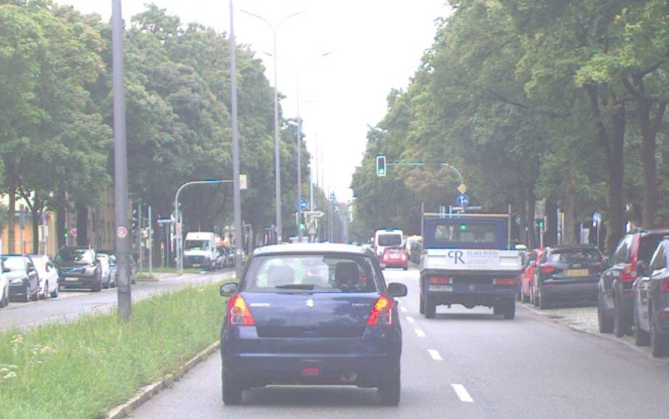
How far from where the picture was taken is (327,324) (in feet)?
74.0

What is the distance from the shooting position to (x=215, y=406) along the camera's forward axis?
2356 centimetres

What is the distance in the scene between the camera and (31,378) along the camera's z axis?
1789 centimetres

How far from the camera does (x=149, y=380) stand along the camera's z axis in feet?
76.8

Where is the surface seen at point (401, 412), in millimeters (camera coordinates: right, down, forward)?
(594, 1804, 22649)

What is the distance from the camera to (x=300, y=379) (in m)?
22.5

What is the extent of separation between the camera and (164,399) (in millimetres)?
23873

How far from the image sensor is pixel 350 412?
22.7m

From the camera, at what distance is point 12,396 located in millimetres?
18263

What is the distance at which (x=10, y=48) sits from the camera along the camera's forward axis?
236 feet
